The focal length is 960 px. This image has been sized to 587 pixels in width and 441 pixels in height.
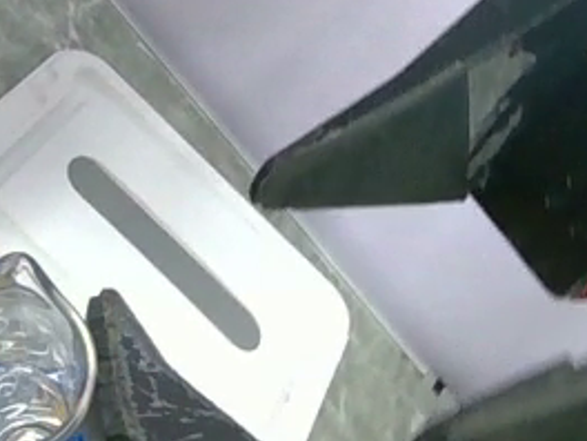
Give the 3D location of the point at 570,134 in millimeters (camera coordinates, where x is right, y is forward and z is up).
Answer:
(65, 254, 21)

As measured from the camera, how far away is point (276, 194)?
0.224 metres

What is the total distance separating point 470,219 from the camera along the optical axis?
778 millimetres

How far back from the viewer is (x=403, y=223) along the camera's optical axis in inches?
31.56

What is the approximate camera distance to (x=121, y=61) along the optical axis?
0.724m

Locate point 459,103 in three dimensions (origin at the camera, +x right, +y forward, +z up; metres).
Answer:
(0.036, 0.235, 0.027)

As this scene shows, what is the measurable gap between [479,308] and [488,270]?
35 mm

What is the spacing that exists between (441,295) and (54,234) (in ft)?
1.184

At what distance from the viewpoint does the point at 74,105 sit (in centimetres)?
63.6

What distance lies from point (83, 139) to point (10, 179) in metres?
0.077

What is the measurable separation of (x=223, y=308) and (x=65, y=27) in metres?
0.243

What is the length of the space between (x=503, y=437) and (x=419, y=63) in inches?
3.37

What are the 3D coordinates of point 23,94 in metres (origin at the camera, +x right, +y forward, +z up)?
(-0.176, 0.609, 0.083)

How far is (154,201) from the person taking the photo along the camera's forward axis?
0.644 m

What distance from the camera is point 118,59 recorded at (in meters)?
0.721

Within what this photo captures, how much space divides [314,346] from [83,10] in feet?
1.002

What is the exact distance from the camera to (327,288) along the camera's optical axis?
72.3cm

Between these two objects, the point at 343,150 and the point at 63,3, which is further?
the point at 63,3

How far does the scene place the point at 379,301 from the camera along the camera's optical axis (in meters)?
0.840
